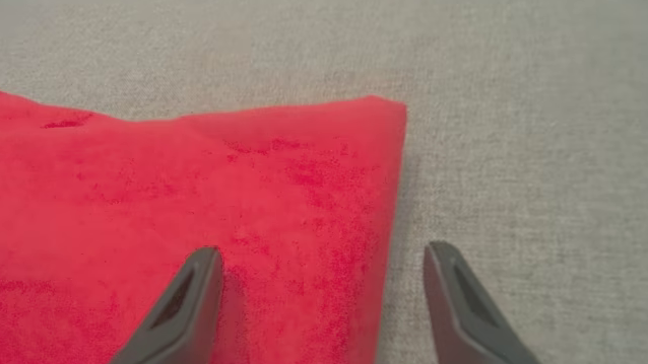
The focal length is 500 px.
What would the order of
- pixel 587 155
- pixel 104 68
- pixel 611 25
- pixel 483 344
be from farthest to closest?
pixel 104 68 → pixel 611 25 → pixel 587 155 → pixel 483 344

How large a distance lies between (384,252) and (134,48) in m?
0.195

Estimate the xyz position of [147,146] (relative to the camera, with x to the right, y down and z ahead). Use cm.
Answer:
(-5.3, -1.1, 15.1)

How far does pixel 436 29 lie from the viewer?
7.64 inches

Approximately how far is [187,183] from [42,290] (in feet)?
0.158

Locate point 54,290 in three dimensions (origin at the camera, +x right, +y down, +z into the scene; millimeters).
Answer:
(-72, 29, 131)

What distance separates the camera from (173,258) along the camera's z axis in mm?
130

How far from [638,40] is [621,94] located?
28mm

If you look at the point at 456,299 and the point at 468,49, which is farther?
the point at 468,49

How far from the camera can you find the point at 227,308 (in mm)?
118

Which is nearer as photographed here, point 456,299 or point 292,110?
point 456,299

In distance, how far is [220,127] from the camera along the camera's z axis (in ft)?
0.494

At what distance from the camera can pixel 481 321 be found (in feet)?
0.281

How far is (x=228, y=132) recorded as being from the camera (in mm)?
149

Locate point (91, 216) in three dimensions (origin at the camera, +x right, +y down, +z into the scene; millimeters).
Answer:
(-67, 10, 143)

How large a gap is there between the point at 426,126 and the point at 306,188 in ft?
0.157

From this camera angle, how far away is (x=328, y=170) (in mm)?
135

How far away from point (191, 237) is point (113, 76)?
144mm

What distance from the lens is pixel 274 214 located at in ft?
0.431

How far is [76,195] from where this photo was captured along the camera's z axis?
0.148 metres

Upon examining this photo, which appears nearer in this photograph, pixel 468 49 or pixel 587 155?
pixel 587 155

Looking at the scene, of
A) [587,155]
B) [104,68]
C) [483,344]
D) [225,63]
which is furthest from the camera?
[104,68]

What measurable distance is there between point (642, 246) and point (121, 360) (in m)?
0.113
